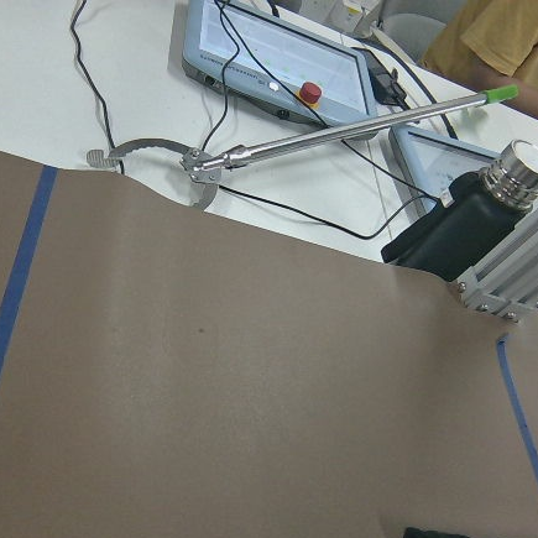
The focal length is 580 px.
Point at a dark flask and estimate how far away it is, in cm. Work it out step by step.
Pixel: (485, 203)
Edge pixels: (447, 189), (498, 242)
Size in pixels = sqrt((498 - 447)**2 + (242 - 189)**2) = 74 px
True size ~ 6.5 cm
Depth = focal length * true size / size in pixels = 580 * 6.5 / 74 = 50.9 cm
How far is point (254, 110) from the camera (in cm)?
77.4
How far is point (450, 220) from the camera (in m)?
0.520
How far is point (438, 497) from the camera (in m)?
0.389
